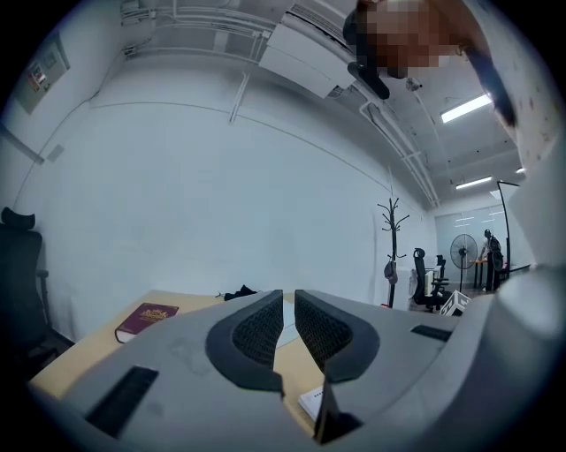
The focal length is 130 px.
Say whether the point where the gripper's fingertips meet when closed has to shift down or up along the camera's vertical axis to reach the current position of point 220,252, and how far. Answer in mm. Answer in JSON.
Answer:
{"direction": "down", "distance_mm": 107}

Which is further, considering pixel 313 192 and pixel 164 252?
pixel 313 192

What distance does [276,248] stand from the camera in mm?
909

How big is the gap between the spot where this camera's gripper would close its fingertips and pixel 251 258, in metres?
0.768

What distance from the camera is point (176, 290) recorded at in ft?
1.965

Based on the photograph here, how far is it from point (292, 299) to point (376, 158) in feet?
8.094

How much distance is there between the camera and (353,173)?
1.455m

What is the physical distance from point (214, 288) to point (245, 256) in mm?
273

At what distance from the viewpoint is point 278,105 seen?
3.632 feet

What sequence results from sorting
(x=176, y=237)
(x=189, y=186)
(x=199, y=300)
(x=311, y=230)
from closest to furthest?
1. (x=199, y=300)
2. (x=176, y=237)
3. (x=189, y=186)
4. (x=311, y=230)

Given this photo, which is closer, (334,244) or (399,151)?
(334,244)

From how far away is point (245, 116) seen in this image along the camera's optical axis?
0.931m

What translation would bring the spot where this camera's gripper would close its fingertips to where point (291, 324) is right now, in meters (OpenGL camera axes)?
(0.011, -0.270, -0.267)

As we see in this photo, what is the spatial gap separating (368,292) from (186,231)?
1.844m

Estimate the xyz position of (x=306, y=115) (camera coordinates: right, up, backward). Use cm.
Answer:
(24.0, 126.9, -126.6)

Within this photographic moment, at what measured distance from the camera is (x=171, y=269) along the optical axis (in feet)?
1.987

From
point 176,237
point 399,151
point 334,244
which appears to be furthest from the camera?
point 399,151

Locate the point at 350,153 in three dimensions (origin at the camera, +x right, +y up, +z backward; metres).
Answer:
(0.848, 0.946, -1.515)

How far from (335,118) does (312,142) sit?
2.821ft

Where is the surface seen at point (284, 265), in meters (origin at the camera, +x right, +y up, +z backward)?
(-0.008, -0.282, -0.920)

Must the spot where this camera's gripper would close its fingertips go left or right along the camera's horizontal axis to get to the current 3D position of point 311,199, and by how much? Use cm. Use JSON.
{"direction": "right", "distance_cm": 21.4}

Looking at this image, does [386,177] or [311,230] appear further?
[386,177]

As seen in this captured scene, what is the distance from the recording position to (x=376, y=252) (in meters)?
1.472

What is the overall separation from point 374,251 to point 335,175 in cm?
103.3

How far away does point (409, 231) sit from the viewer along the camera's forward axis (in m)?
2.193

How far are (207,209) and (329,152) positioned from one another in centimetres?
131.6

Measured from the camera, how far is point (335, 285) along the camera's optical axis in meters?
1.108
